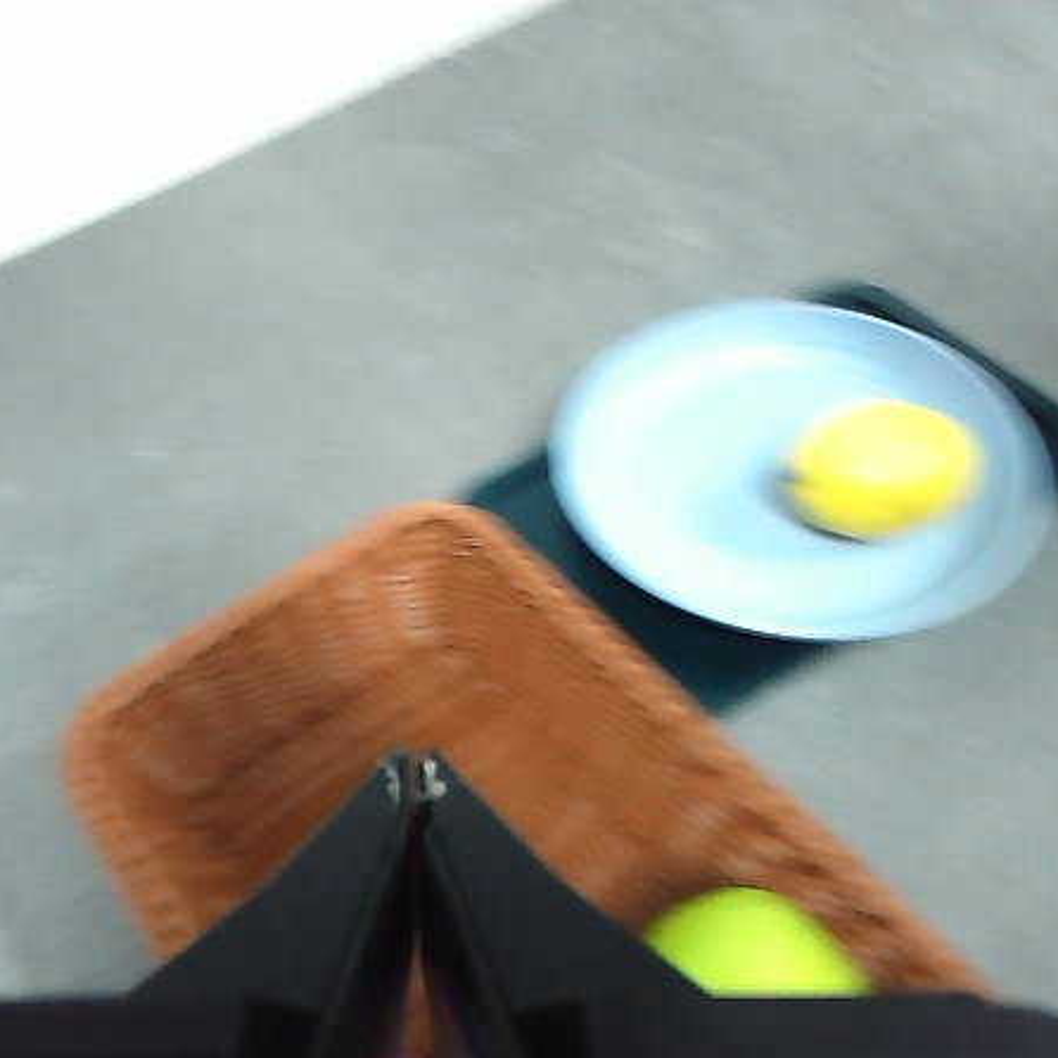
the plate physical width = 23 centimeters.
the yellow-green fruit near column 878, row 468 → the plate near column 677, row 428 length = 12 centimeters.
